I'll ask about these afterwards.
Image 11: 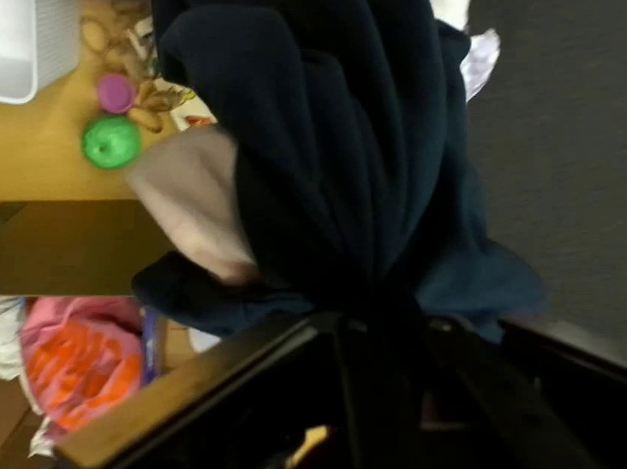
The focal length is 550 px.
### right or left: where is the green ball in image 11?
left

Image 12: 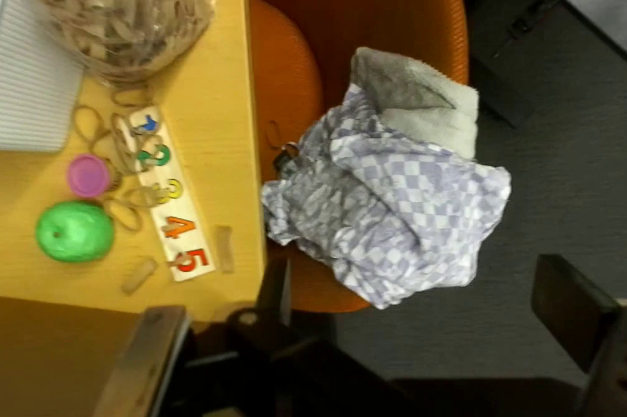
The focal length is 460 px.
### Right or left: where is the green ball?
left

